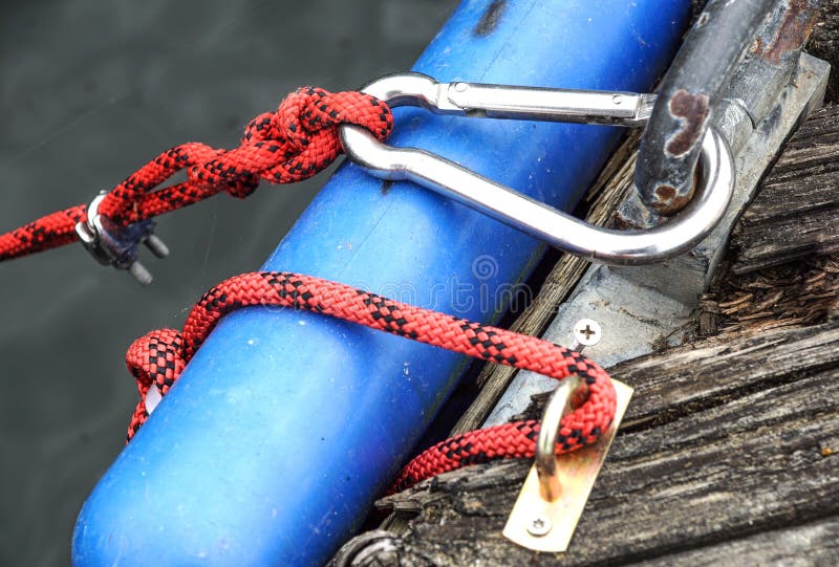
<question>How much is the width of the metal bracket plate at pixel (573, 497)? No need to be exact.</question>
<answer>0.02 meters</answer>
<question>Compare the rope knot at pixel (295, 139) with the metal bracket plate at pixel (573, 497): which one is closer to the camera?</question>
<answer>the metal bracket plate</answer>
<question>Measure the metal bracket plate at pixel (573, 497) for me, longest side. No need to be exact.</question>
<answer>0.05 meters</answer>
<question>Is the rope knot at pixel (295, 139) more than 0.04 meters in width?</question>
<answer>no</answer>
